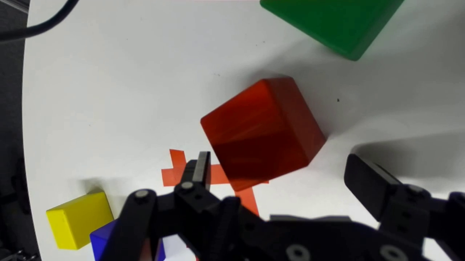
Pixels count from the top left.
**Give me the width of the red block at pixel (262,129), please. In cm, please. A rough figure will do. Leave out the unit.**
6

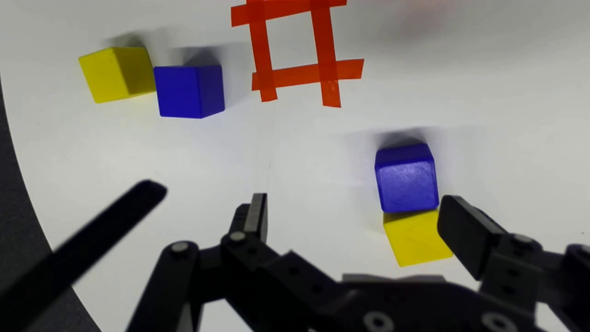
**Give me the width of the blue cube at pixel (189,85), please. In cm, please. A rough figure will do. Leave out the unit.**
7

